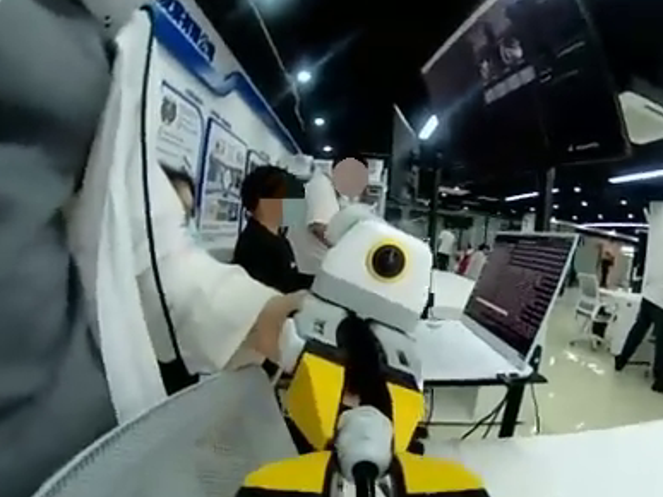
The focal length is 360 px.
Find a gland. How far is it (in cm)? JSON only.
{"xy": [364, 441], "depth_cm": 11.9}
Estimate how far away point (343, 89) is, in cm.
382.4
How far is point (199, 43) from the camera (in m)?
1.97
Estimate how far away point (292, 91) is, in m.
3.72
